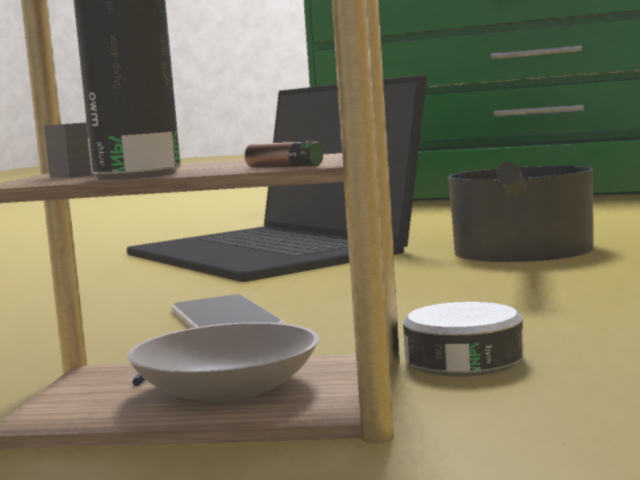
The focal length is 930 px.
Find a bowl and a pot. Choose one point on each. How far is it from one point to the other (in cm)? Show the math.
Bowl: at (224, 354), depth ≈ 66.5 cm
Pot: at (523, 215), depth ≈ 104.7 cm
Offset across the image ≈ 31.6 cm
Depth offset = 104.7 - 66.5 = 38.2 cm
Straight-line distance = sqrt(offset across the image^2 + depth offset^2) = sqrt(31.6^2 + 38.2^2) = 49.6 cm
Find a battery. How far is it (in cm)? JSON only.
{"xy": [284, 154], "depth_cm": 53.9}
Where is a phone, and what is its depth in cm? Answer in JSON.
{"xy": [222, 311], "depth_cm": 86.6}
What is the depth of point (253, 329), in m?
0.67
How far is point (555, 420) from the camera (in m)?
0.54
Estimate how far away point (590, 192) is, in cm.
108.2
